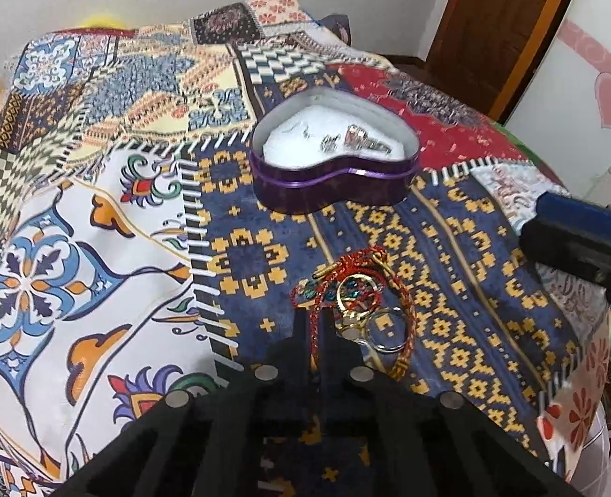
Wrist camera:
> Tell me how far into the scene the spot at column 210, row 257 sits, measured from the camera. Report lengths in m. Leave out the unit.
0.144
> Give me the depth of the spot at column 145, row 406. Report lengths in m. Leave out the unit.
0.077
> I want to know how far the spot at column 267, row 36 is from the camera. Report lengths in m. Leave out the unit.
0.488
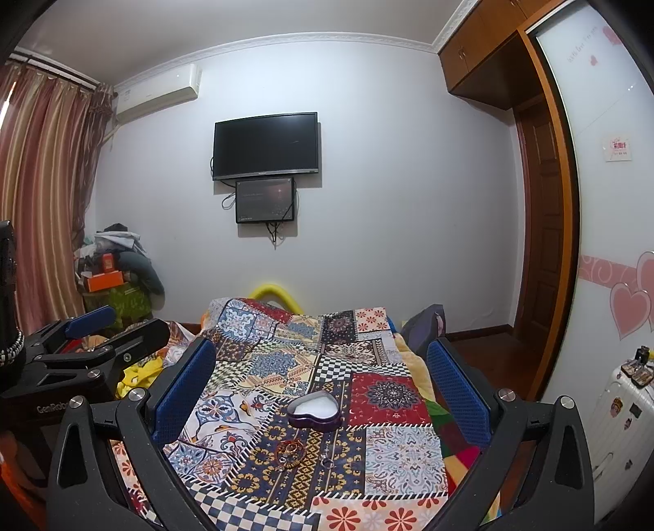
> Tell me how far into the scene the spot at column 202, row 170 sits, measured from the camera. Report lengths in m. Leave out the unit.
1.604
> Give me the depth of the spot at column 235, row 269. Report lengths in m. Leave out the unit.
1.733
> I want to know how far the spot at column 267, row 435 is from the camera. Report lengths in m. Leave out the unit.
0.380
